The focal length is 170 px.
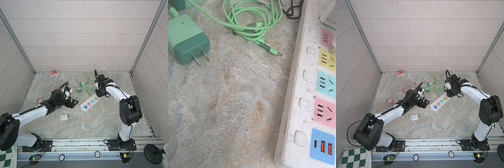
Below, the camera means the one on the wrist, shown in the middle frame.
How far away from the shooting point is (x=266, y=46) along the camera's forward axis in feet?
0.895

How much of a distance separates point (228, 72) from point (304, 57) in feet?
0.367

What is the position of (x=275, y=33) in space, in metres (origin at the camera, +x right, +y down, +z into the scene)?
(0.042, -0.081, 0.298)

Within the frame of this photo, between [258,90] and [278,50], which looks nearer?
[258,90]

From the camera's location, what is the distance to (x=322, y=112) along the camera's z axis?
22.0 cm

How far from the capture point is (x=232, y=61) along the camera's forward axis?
10.09 inches

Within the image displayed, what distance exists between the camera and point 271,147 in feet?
0.715

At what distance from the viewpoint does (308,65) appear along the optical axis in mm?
246

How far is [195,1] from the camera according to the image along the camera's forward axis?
0.271m

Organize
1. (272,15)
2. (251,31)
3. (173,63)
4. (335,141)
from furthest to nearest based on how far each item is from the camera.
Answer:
(272,15) > (251,31) > (173,63) > (335,141)

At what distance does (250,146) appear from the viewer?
0.701ft

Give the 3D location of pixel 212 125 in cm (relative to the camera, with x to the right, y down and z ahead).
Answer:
(-4.5, 4.6, 21.5)

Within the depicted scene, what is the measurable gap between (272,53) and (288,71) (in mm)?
38

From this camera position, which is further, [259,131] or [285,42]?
[285,42]

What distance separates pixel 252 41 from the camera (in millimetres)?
280

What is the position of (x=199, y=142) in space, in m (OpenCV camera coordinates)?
(-0.057, 0.061, 0.205)

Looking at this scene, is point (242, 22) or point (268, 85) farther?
point (242, 22)

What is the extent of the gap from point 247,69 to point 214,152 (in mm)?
111

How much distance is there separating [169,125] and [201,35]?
4.13 inches

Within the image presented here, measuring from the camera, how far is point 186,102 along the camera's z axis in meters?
0.220

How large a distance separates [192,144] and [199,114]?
32 mm

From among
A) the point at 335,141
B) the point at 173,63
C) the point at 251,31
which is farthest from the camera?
the point at 251,31
